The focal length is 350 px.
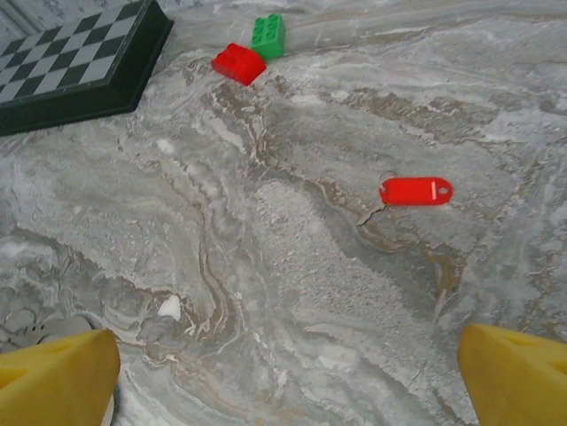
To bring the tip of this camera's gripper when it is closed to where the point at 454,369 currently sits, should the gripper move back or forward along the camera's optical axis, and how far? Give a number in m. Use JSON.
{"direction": "forward", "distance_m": 0.095}

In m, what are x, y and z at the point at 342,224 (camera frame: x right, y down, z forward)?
(0.042, 0.008, 0.253)

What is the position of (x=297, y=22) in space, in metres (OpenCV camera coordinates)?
(0.015, -0.221, 0.399)

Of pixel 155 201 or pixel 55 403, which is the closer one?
pixel 55 403

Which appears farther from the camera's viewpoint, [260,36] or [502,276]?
[260,36]

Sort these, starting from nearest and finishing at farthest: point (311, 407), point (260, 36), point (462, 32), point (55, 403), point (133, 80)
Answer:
point (55, 403), point (311, 407), point (462, 32), point (260, 36), point (133, 80)

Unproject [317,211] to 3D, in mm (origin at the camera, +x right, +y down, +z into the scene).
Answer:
(25, -1, 266)

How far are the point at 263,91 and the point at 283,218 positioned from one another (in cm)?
15.6

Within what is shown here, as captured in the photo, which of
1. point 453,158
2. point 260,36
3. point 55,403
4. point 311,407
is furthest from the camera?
point 260,36

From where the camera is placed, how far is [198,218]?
30.2 cm

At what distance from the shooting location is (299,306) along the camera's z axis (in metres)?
0.23

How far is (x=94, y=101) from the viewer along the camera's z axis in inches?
16.40

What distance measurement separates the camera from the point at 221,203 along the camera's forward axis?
0.990 feet

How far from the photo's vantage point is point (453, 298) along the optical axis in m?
0.20

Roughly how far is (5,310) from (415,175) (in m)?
0.39

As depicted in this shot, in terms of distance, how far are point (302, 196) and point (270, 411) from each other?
0.15 metres

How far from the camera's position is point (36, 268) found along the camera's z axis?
1.111 ft

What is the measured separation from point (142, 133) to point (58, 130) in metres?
0.16

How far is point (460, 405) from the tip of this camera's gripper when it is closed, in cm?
14.1

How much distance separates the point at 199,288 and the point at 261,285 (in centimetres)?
5.2

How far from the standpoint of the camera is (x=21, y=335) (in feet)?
0.99

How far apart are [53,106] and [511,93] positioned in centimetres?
49.8

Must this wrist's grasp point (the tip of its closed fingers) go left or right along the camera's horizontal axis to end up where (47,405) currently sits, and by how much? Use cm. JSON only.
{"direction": "left", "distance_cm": 4.8}

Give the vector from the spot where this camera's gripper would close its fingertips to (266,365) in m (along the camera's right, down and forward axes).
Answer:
(-0.013, 0.062, 0.129)

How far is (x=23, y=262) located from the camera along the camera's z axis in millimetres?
350

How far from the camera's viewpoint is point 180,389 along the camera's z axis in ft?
0.76
